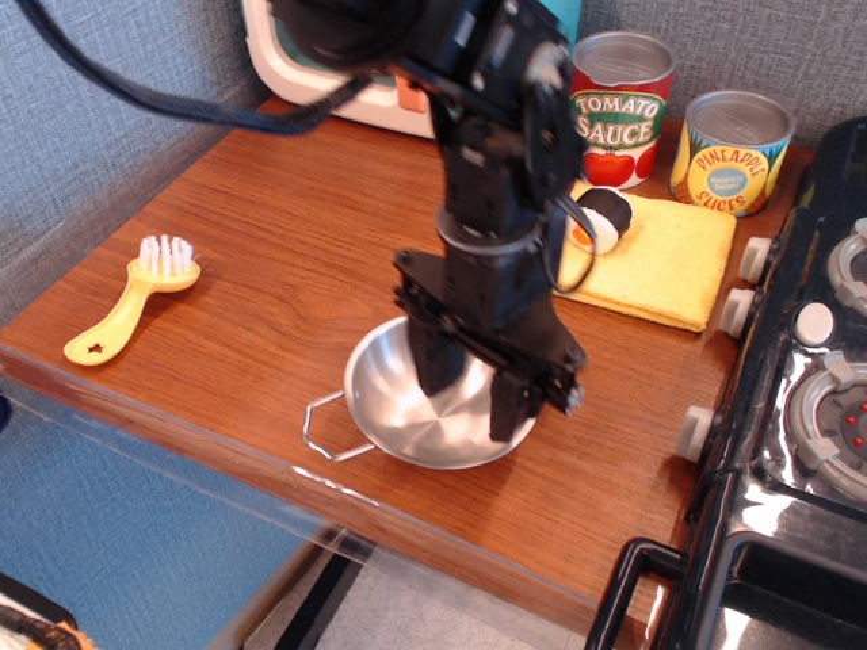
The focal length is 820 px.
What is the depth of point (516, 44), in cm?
23.5
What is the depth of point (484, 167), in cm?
28.3
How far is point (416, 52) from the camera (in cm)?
21.2
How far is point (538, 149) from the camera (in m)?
0.27
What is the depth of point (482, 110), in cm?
23.9
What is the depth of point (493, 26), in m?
0.23
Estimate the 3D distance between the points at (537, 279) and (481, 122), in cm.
7.2
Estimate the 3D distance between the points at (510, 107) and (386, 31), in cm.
7.0
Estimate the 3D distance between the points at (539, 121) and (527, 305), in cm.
9.8
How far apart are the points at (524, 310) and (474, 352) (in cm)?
3.3
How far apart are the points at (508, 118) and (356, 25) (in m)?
0.08
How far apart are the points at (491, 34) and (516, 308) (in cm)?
13.3
